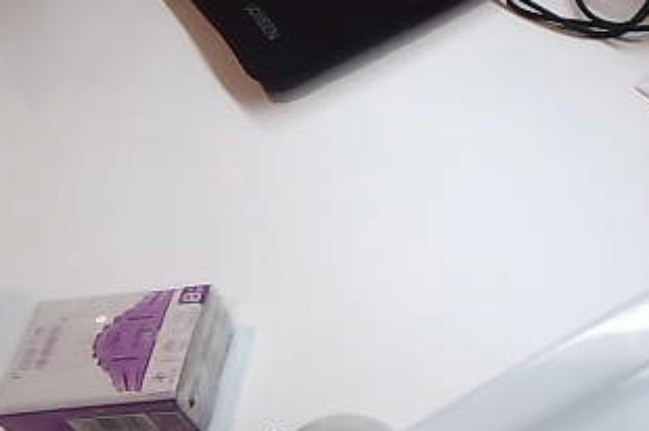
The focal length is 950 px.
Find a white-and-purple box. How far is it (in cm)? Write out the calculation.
Pixel: (128, 365)
Edge pixels: (8, 371), (225, 356)
Apparent span = sqrt((225 - 8)^2 + (371 - 356)^2) = 218 px
Actual span ≈ 8.0 cm
Depth = focal length * actual span / apparent span = 950 * 8.0 / 218 = 34.9 cm
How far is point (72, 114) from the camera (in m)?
0.540
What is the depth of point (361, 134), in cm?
45.8
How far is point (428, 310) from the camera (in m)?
0.368
